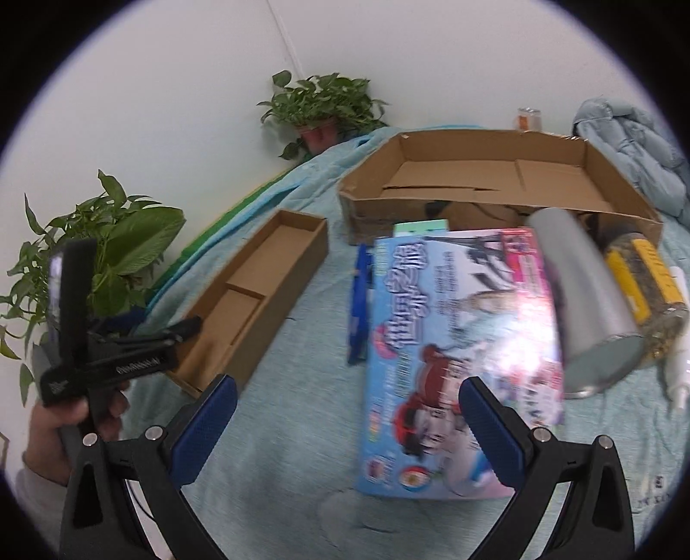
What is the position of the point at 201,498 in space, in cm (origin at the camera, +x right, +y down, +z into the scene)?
(-13.0, 18.1, 15.9)

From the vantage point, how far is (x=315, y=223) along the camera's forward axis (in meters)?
0.328

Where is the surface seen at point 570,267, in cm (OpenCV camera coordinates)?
(14.4, -1.9, 12.4)

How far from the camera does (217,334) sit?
0.264 m

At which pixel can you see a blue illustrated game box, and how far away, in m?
(453, 345), 0.135 m

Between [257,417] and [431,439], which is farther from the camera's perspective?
[257,417]

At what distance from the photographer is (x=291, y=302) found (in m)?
0.292

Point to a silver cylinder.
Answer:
(591, 302)

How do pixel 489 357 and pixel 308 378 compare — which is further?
pixel 308 378

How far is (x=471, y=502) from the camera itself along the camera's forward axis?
118mm

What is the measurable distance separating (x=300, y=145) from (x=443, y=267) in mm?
1018

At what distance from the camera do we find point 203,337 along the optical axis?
265 mm

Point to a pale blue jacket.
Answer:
(634,138)

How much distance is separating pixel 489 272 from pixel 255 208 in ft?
1.631

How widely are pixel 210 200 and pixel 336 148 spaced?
436 millimetres

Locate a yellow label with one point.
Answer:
(659, 271)

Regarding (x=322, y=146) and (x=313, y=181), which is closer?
(x=313, y=181)

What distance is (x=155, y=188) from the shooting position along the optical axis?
56.9 cm

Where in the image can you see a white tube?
(677, 345)

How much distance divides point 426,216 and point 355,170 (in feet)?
0.583

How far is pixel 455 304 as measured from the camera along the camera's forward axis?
0.475 ft

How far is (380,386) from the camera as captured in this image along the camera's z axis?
141mm

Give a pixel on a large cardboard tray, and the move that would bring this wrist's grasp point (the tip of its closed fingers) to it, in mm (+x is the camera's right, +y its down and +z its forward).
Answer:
(496, 172), offset (270, -260, 255)
